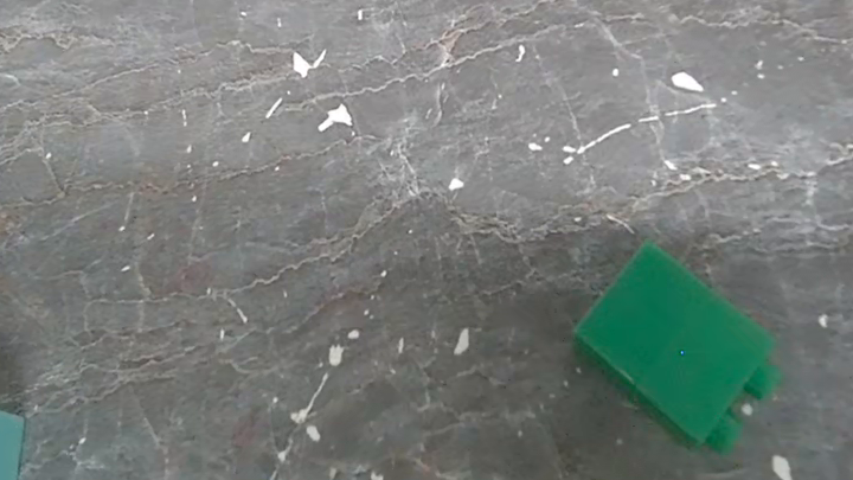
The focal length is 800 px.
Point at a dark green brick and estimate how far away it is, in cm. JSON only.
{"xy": [667, 339], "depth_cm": 20.1}
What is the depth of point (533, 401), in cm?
21.4
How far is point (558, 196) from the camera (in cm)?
23.8
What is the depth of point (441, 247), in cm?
23.7
